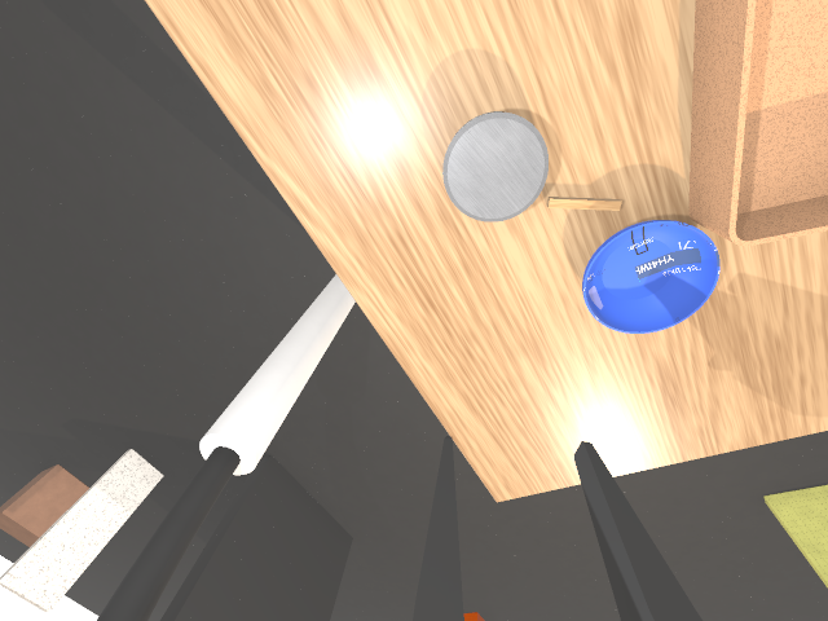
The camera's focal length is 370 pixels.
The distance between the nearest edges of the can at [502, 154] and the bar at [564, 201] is 0.015 m.
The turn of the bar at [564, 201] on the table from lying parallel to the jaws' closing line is 1 degree.
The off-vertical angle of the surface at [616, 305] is 57 degrees.
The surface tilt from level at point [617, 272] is 0 degrees.
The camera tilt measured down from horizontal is 60 degrees.
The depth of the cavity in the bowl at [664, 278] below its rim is 0.027 m.
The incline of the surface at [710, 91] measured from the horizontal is 90 degrees.
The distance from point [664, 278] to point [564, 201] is 0.127 m.
